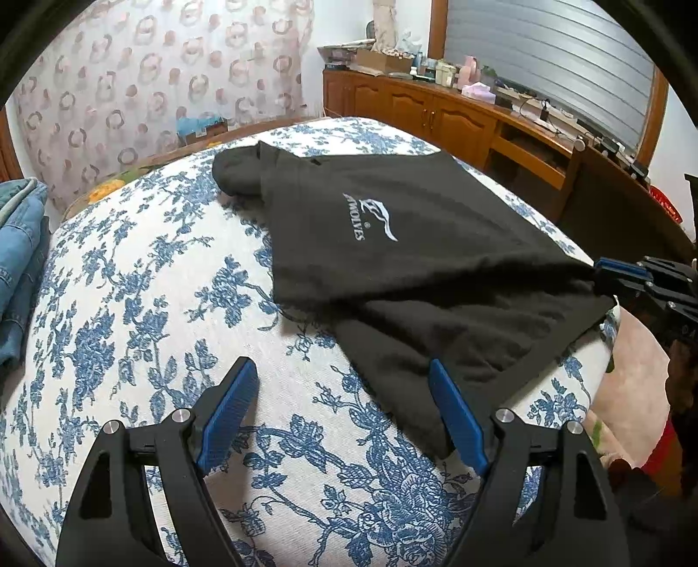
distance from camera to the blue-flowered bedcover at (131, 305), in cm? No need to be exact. Somewhere near 14 cm.
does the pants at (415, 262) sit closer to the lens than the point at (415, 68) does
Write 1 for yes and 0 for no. 1
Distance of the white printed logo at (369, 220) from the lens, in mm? 154 mm from the camera.
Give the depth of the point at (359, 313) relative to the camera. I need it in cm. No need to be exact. Estimated at 14 cm.
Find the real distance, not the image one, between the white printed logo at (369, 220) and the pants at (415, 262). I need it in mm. ~36 mm
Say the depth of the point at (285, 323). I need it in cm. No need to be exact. 14 cm or so.
